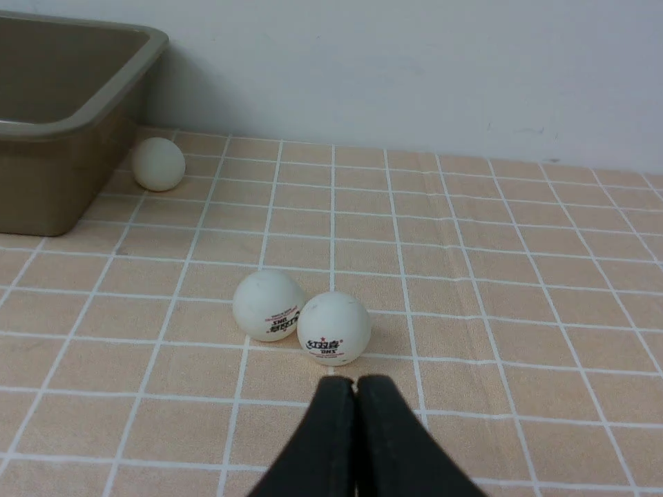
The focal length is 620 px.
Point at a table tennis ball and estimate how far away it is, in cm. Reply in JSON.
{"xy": [157, 159], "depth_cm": 46.2}
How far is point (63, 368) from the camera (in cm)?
32.4
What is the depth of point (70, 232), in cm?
42.6
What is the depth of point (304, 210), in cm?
47.8
